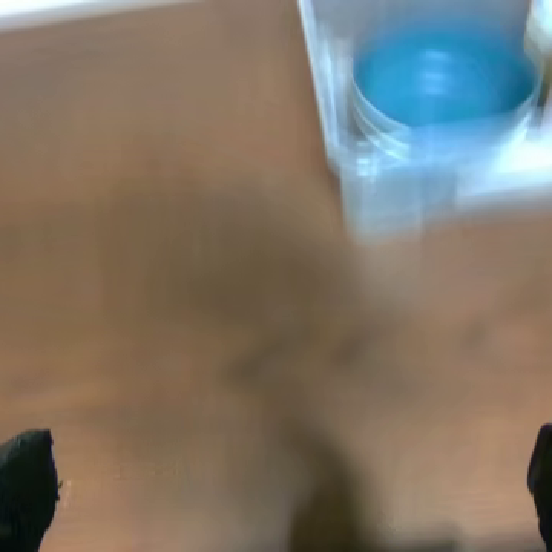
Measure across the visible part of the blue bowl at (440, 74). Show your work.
Real size ≈ 16.1 cm
Edge pixels: (355, 83), (531, 61)
Size in the image = √((531 - 355)² + (83 - 61)²) = 177 px
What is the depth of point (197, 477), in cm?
41.3
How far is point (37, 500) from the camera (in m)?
0.09
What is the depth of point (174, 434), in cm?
43.1
